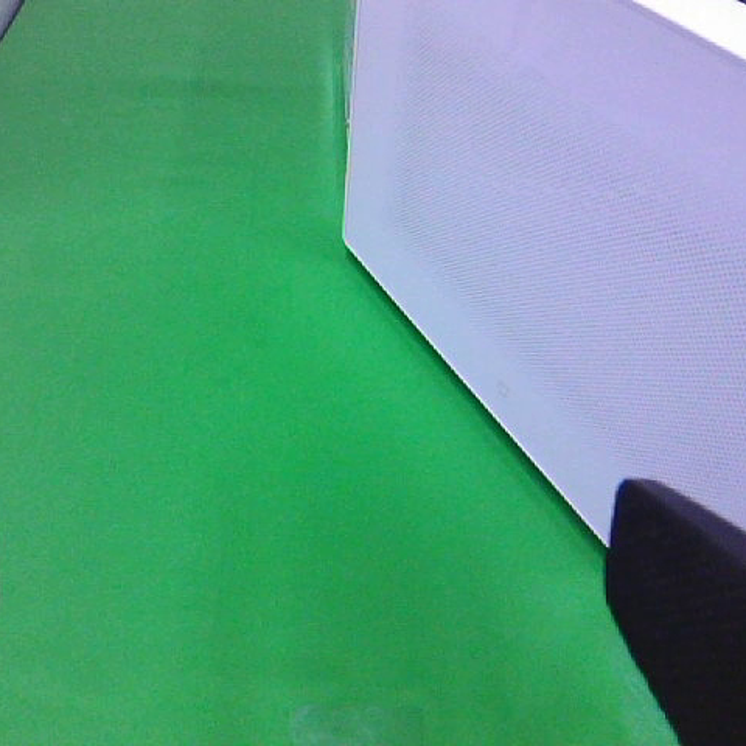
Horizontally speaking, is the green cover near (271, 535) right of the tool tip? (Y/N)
N

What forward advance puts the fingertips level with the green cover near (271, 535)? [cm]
22.6

